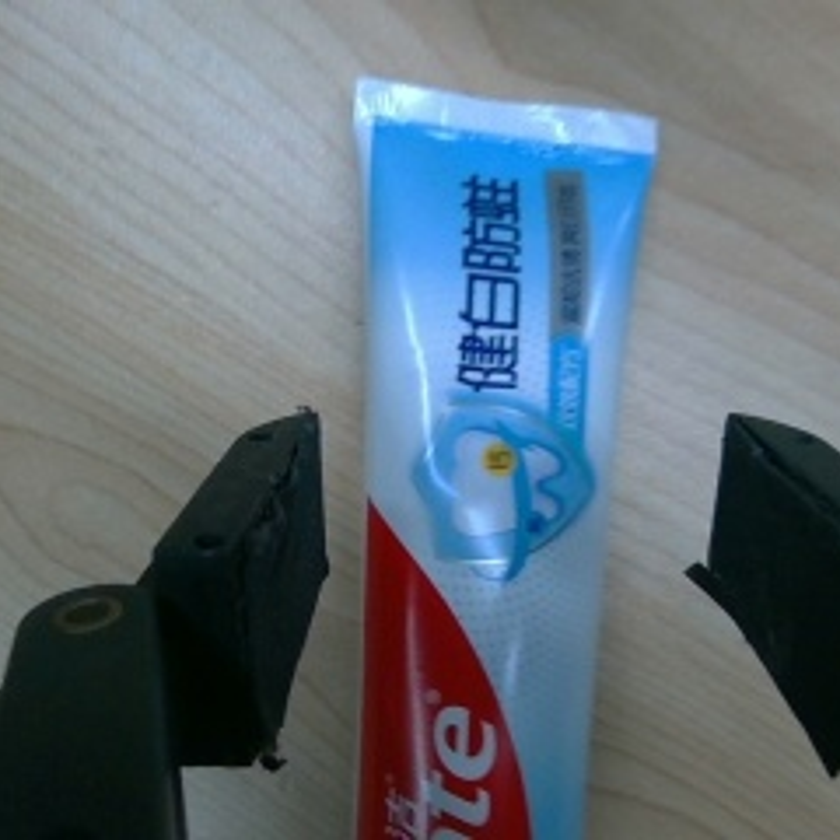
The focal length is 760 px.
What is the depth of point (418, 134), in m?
0.140
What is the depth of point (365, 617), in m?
0.128
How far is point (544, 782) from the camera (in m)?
0.126
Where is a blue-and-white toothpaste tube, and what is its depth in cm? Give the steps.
Position in the image: (502, 183)
Edges: (369, 460), (610, 460)
Size in the image = 610 - 369 = 241 px
True size ≈ 4.2 cm
Depth = focal length · true size / size in the image = 760 · 4.2 / 241 = 13.2 cm
